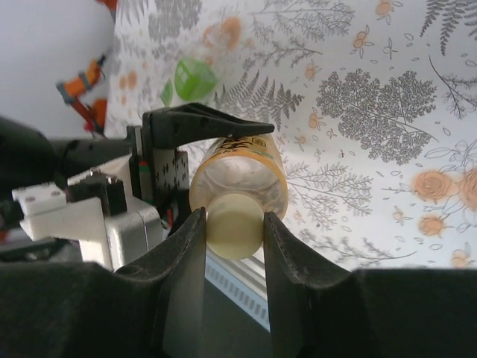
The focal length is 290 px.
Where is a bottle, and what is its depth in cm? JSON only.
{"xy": [239, 182], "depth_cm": 18.5}
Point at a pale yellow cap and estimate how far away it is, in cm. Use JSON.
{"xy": [234, 230], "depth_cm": 11.0}
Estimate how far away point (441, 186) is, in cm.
27.1
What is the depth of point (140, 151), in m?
0.186
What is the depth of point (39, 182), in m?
0.189
